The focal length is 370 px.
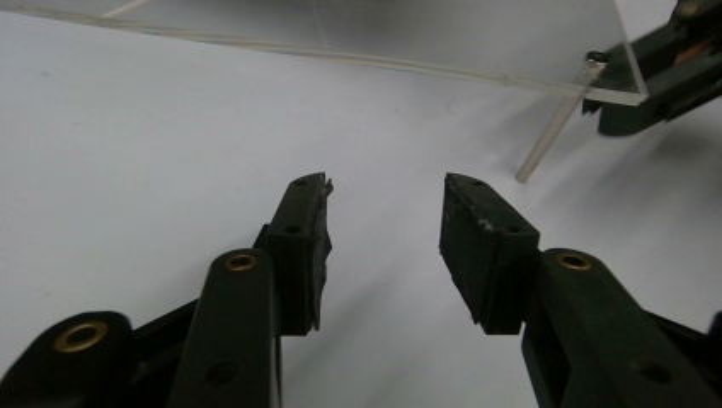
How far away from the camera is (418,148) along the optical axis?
0.185m

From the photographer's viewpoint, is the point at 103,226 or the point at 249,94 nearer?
the point at 103,226

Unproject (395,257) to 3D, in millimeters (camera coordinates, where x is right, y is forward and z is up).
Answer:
(14, 150, -22)

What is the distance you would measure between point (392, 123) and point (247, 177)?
0.260 feet

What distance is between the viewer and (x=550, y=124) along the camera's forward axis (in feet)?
0.536

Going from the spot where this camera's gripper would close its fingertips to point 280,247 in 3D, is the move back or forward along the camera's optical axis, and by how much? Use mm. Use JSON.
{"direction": "back", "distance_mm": 31}

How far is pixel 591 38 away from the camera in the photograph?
0.288 metres

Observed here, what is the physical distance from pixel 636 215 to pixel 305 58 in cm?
19.6

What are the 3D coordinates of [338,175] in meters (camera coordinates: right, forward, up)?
(-0.010, 0.167, 0.013)

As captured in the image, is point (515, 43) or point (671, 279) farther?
point (515, 43)

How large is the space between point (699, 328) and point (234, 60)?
10.00 inches

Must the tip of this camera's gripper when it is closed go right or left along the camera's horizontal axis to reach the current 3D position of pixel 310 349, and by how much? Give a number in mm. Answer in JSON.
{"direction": "left", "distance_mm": 22}

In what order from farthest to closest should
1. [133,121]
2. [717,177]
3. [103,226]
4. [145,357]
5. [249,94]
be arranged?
1. [717,177]
2. [249,94]
3. [133,121]
4. [103,226]
5. [145,357]

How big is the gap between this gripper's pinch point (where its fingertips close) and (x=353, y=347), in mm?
59

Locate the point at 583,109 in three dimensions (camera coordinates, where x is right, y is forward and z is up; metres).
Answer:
(0.100, 0.166, 0.043)

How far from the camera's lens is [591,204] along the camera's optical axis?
0.189m

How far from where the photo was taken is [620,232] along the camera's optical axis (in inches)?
7.20

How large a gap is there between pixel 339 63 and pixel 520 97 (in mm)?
112

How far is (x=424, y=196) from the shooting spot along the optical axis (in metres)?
0.170

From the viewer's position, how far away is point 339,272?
14.2cm

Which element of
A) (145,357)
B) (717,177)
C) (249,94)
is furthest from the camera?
(717,177)

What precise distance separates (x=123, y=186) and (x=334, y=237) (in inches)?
3.37

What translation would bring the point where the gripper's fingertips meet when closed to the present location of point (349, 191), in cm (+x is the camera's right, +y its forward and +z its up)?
(-1.0, 5.6, 0.1)

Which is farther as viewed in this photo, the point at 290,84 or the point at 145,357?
the point at 290,84

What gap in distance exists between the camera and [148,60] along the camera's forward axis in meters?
0.183

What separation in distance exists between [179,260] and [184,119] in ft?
0.230

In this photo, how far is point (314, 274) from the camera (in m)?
0.080
